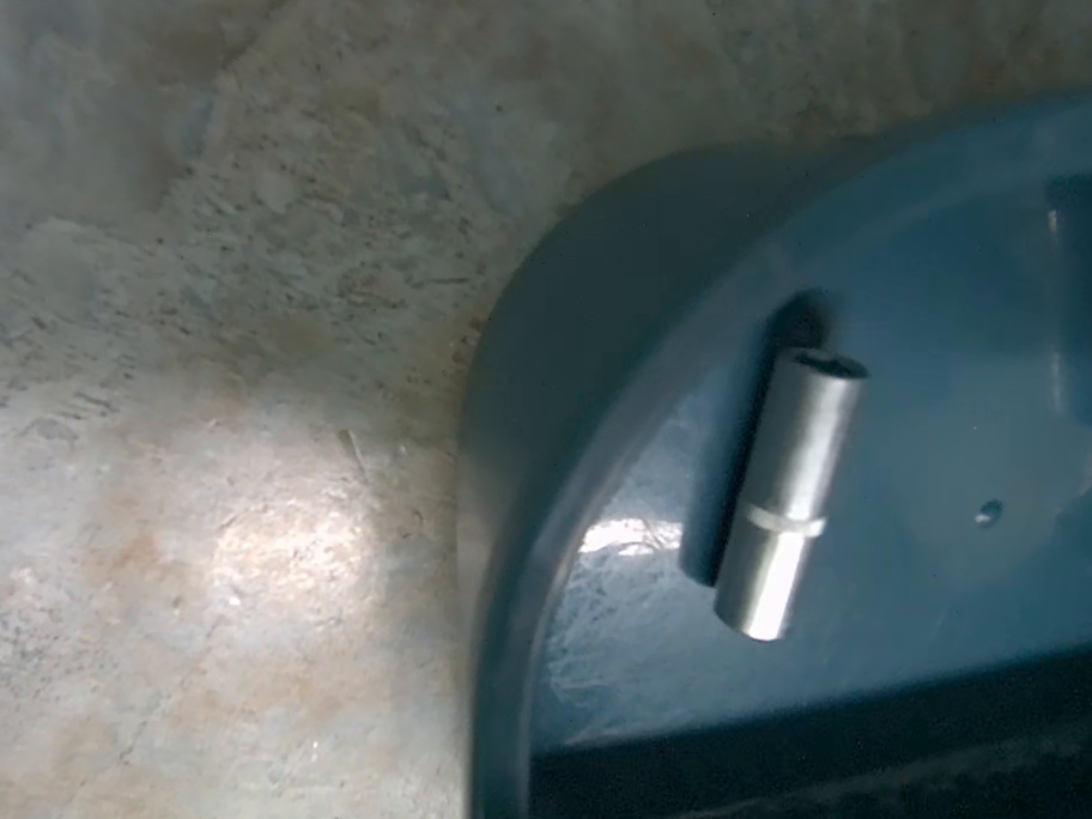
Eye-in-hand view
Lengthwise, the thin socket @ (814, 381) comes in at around 5.1 cm.
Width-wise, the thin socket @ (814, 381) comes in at 1.5 cm.
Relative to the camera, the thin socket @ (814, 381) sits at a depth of 13.3 cm.
